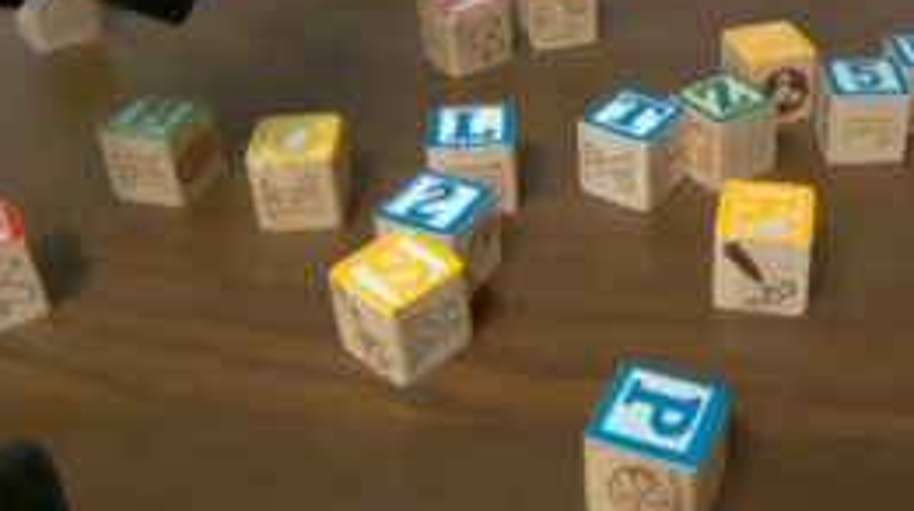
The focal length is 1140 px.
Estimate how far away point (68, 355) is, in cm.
35.1
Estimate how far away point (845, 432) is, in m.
0.322
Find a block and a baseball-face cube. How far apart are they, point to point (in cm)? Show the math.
Block: at (660, 418), depth: about 28.5 cm
Baseball-face cube: at (397, 281), depth: about 33.2 cm
Offset in the image plane: about 8.0 cm
Depth offset = 33.2 - 28.5 = 4.7 cm
Distance = sqrt(offset in the image plane^2 + depth offset^2) = sqrt(8.0^2 + 4.7^2) = 9.3 cm
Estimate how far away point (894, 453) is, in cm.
31.5
